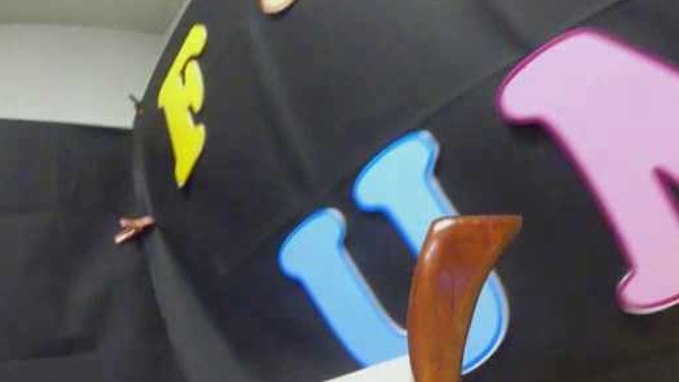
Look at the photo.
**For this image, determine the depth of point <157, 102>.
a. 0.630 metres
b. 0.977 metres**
b

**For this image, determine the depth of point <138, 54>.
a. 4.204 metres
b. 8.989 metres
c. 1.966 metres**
c

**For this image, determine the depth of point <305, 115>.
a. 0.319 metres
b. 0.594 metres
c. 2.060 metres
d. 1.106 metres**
b

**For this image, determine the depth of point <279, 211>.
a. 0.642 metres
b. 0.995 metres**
a

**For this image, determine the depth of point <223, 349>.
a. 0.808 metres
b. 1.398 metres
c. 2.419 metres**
a

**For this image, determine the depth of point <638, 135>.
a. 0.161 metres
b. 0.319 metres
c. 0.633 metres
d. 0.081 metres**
b

